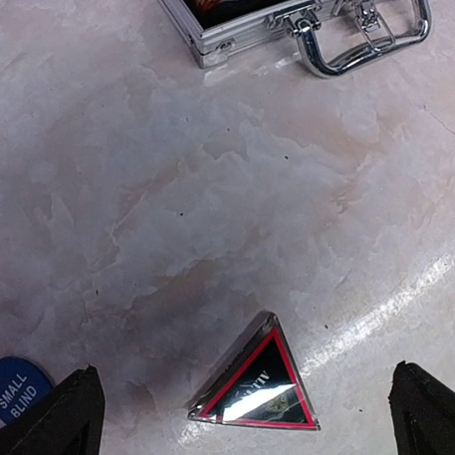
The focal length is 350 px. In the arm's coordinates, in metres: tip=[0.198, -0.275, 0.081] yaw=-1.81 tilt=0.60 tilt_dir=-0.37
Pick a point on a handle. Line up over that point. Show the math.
Handle: pixel (364, 54)
Where the gripper would land: (232, 338)
Gap right in the image ≈ 0.080 m
Gap up in the image ≈ 0.155 m
Image right, in the arm's axes = (cos(yaw), sin(yaw)) = (cos(-1.81), sin(-1.81)) = (-0.237, -0.972)
Image up, in the arm's axes = (-sin(yaw), cos(yaw)) = (0.972, -0.237)
Move = gap right × image right + gap up × image up = 0.080 × (-0.237, -0.972) + 0.155 × (0.972, -0.237) = (0.132, -0.114) m
Goal = tip + move = (0.198, -0.275) + (0.132, -0.114) = (0.330, -0.389) m
Length of the move = √(0.132² + (-0.114)²) = 0.174 m
Lined up already (within 0.02 m)? 0.174 ≥ 0.02, so no
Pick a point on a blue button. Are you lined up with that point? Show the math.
Blue button: pixel (17, 384)
Where the gripper would land: (232, 338)
Gap right in the image ≈ -0.122 m
Gap up in the image ≈ -0.032 m
Image right, in the arm's axes = (cos(yaw), sin(yaw)) = (cos(-1.81), sin(-1.81)) = (-0.237, -0.972)
Image up, in the arm's axes = (-sin(yaw), cos(yaw)) = (0.972, -0.237)
Move = gap right × image right + gap up × image up = -0.122 × (-0.237, -0.972) + (-0.032) × (0.972, -0.237) = (-0.002, 0.126) m
Goal = tip + move = (0.198, -0.275) + (-0.002, 0.126) = (0.196, -0.149) m
Length of the move = √((-0.002)² + 0.126²) = 0.126 m
Lined up (within 0.02 m)? 0.126 ≥ 0.02, so no
